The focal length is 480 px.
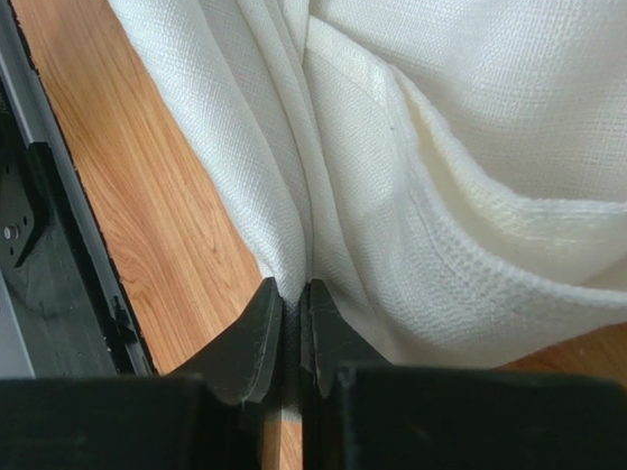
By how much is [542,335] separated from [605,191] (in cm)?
3.7

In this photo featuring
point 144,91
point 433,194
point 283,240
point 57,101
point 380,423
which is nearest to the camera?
point 380,423

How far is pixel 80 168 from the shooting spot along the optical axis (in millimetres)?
265

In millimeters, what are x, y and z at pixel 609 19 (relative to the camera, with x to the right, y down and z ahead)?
(58, -42, 97)

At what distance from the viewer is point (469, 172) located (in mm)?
92

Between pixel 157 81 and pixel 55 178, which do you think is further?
pixel 55 178

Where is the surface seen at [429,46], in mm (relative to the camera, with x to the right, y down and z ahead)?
(29, -48, 124)

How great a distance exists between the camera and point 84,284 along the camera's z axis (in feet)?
0.910

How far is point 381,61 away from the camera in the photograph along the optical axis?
127 millimetres

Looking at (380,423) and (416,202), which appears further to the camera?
(416,202)

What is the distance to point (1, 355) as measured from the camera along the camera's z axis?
1.309 ft

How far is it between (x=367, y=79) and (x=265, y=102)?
1.13 inches

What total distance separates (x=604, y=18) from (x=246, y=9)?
0.091m

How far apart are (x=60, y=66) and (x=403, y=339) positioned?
25.0 centimetres

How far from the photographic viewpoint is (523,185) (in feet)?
0.380

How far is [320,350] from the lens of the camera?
0.088m

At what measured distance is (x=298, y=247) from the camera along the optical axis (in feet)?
0.419

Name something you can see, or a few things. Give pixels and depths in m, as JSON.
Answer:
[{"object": "napkin", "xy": [515, 157], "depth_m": 0.115}]
